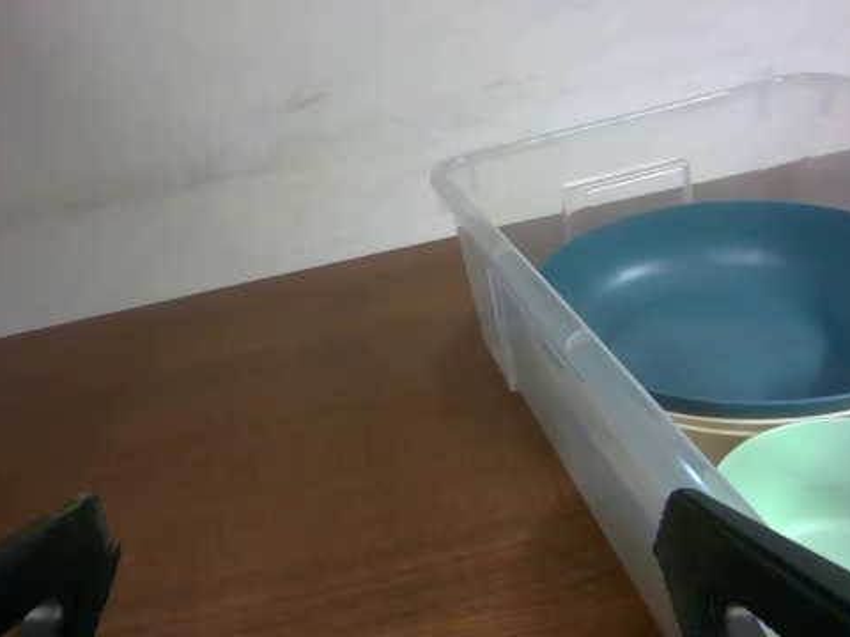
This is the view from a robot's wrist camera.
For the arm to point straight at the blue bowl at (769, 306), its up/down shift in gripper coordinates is 7.6 centimeters down.
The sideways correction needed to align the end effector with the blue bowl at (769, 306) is 23.5 centimeters to the right.
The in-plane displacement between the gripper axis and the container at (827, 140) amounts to 29.5 centimeters to the right and 1.2 centimeters up.
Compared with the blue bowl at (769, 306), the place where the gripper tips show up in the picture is lower.
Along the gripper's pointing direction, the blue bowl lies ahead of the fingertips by 25.2 centimeters.
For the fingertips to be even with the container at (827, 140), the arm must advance 33.0 centimeters.
